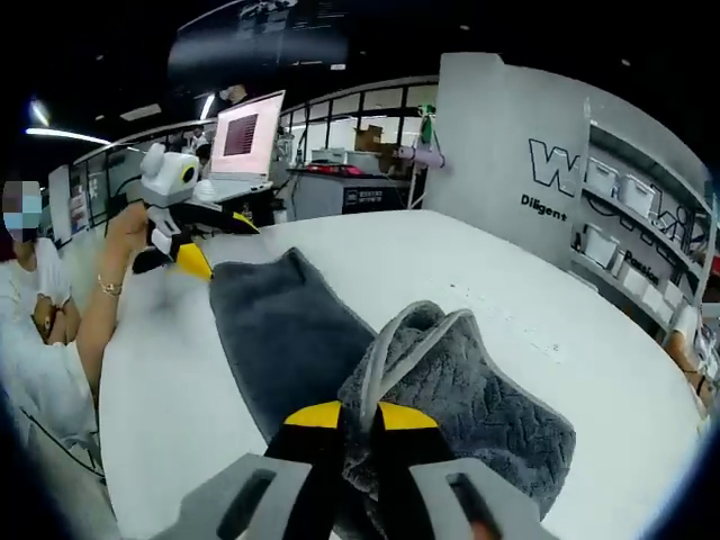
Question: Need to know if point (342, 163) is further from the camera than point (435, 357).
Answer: Yep

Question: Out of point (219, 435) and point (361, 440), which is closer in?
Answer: Point (361, 440)

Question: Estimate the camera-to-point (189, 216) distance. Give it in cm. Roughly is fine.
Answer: 27 cm

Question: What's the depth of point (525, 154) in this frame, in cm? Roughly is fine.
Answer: 164 cm

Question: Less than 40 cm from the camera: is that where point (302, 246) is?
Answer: Nope

